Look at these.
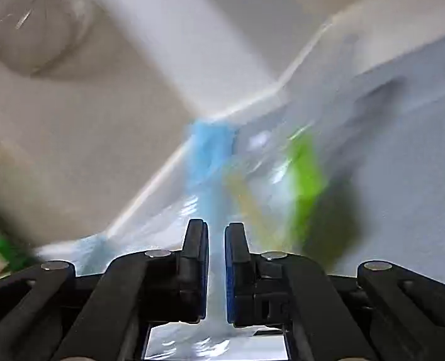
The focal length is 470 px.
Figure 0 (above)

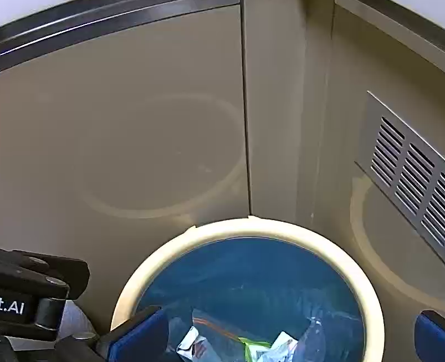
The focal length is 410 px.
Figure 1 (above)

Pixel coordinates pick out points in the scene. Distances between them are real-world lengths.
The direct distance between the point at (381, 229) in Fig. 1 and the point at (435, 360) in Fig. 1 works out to 31 cm.
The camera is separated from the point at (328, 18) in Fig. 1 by 36 cm.
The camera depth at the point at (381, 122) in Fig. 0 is 39 cm.
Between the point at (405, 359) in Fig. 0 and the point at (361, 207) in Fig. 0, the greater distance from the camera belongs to the point at (361, 207) in Fig. 0.
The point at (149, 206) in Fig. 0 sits 57 cm from the camera.
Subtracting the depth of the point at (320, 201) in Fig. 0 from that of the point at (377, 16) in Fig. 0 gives 17 cm.
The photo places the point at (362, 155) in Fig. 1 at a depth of 39 cm.
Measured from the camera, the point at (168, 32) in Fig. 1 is 36 cm away.
